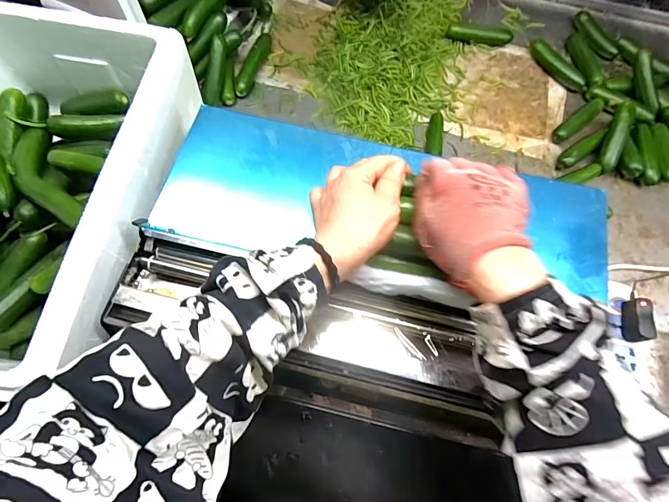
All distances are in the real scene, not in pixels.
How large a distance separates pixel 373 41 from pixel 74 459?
72.6 cm

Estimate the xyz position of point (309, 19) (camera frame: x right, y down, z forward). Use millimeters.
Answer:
(-50, -460, 727)

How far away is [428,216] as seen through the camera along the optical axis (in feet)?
1.002

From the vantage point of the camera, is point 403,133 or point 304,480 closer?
point 304,480

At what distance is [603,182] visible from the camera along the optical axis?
619 mm

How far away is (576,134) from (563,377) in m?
0.558

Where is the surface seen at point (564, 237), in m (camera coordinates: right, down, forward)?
(0.253, -0.015, 0.402)

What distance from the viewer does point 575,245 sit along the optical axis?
401 millimetres

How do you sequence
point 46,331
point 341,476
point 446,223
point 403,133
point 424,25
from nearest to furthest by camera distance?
1. point 446,223
2. point 46,331
3. point 341,476
4. point 403,133
5. point 424,25

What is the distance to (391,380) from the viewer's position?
34.5 cm

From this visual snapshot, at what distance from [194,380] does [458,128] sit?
59.9 centimetres

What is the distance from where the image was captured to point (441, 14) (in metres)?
0.729

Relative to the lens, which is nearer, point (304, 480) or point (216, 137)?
point (304, 480)

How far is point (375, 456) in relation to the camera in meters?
0.369

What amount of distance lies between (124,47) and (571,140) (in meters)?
0.698

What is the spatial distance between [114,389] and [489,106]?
70.2cm

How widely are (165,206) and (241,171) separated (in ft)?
0.302

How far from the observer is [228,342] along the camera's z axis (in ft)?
0.820

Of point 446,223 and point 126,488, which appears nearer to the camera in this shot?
point 126,488

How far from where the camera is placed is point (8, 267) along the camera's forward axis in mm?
451

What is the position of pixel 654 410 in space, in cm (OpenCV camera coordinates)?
(20.6, 10.2, 23.5)

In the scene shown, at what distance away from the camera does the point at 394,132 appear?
62.4 cm

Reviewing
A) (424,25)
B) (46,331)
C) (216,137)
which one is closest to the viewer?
(46,331)
